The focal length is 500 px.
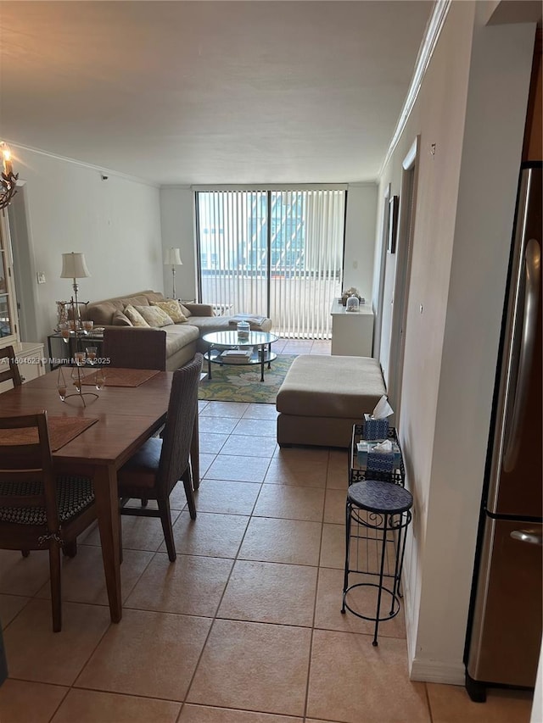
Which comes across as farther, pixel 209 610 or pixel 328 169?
pixel 328 169

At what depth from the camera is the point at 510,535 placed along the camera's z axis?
1.58m

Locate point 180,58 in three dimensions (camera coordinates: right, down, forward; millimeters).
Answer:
(-465, -1543, 2525)

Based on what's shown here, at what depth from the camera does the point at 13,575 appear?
2.40 metres

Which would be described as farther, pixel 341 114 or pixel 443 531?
pixel 341 114

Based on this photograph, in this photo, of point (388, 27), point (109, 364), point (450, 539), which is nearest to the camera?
point (450, 539)

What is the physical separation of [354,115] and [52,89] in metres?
2.06

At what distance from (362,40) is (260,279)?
20.2 feet

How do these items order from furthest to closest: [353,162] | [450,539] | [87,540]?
[353,162] > [87,540] > [450,539]

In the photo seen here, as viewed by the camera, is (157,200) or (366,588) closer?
(366,588)

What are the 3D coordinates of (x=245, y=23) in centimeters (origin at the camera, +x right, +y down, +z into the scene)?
(-11, -143, 210)

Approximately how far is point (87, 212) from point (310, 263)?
3.63 m

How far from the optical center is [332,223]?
8.04 meters

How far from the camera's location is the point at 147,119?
150 inches

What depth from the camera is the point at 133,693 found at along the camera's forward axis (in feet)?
5.82

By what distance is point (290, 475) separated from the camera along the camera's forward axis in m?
3.45

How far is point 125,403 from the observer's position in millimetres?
2600

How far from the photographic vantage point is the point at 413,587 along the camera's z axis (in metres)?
2.02

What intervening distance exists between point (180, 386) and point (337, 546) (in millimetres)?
1222

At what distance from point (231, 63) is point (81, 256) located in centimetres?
307

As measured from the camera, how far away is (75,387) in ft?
9.40

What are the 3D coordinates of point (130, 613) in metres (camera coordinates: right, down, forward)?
(-0.62, 1.10, 2.16)

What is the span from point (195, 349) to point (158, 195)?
10.2ft
